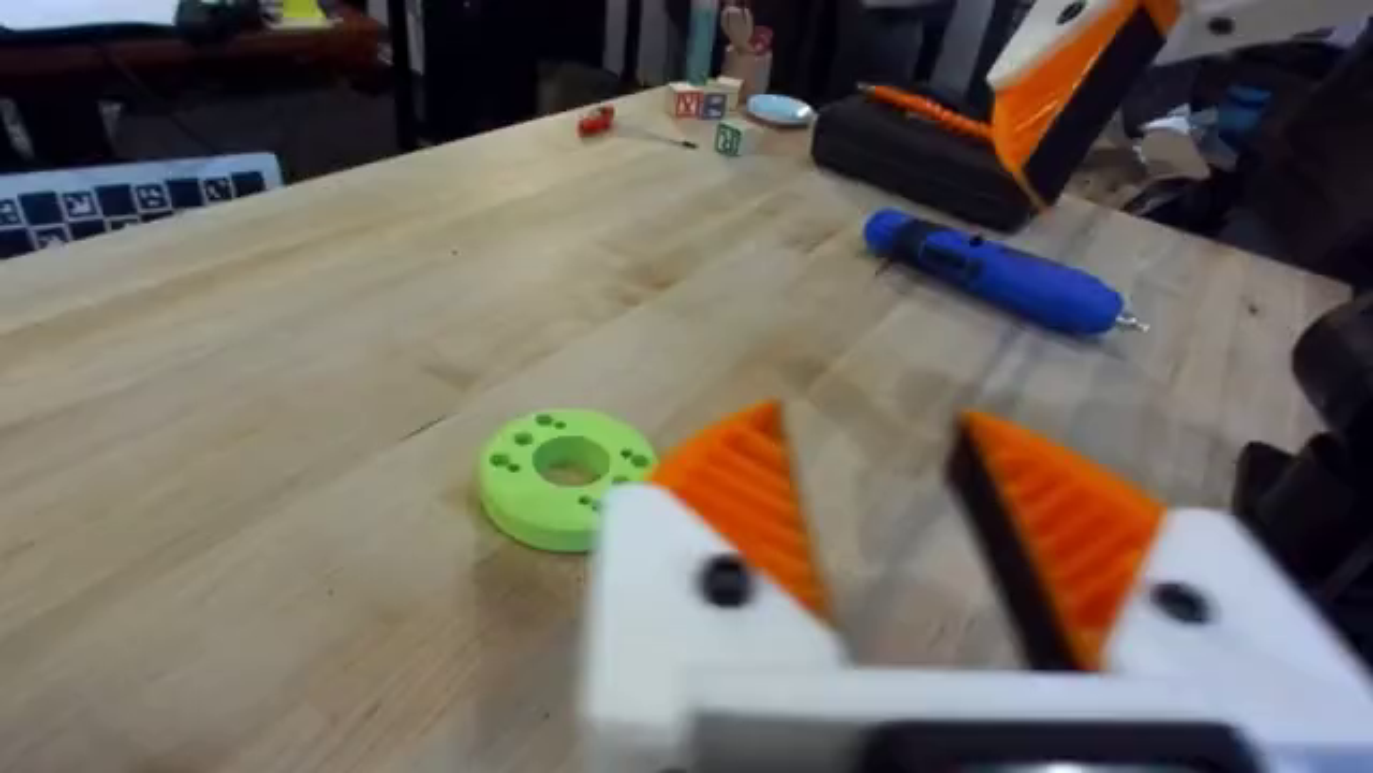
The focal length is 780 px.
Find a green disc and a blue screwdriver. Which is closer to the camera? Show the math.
Green disc: pixel (563, 471), depth ≈ 40.4 cm
Blue screwdriver: pixel (992, 267), depth ≈ 60.8 cm
Compare the depths: 40.4 < 60.8
Answer: green disc
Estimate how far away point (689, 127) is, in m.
0.88
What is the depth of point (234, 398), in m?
0.42
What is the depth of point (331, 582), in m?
0.33
